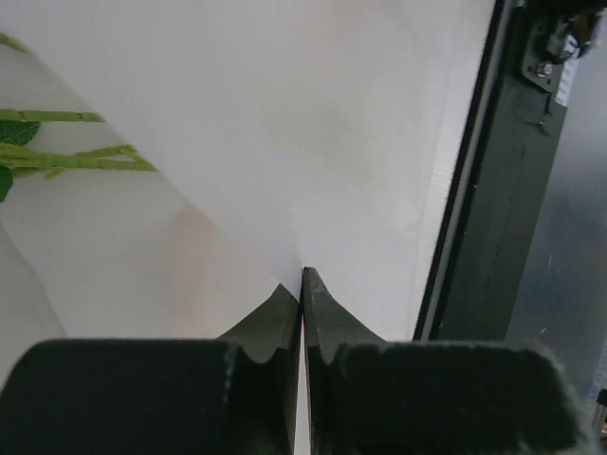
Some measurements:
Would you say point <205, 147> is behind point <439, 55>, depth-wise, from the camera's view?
no
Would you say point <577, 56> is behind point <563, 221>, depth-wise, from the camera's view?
no
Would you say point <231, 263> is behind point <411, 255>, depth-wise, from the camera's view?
no
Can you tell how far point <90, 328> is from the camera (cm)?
22.2
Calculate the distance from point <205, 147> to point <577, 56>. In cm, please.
44.0
